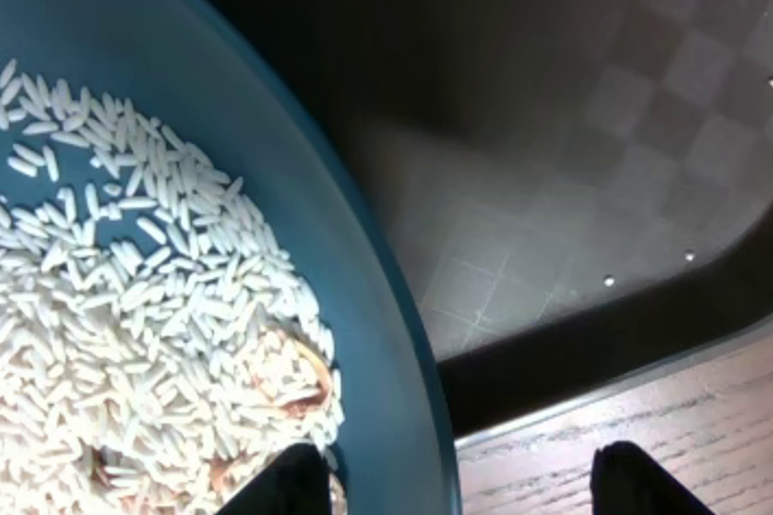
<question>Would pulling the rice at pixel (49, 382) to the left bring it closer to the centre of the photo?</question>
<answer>no</answer>
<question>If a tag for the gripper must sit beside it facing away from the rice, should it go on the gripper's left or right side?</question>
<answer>right</answer>
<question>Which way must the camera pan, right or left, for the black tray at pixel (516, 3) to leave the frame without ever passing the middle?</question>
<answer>left</answer>
